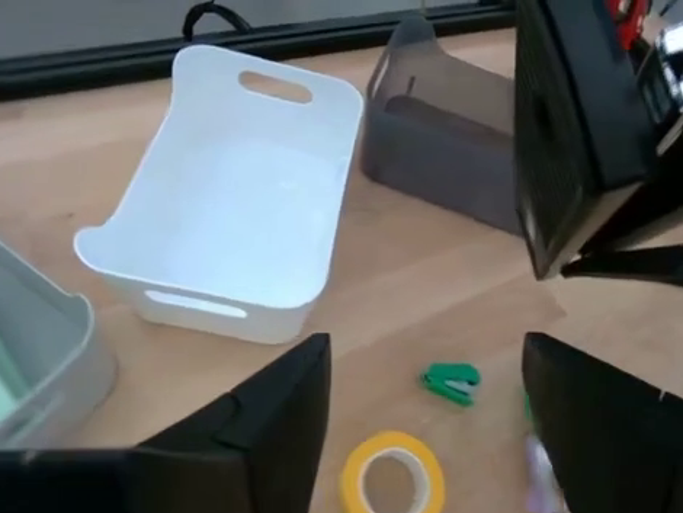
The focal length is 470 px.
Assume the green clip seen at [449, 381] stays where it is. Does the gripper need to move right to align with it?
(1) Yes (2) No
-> (1)
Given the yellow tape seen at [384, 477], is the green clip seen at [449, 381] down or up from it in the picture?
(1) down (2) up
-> (2)
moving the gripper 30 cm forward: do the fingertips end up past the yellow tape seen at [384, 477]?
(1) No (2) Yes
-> (2)
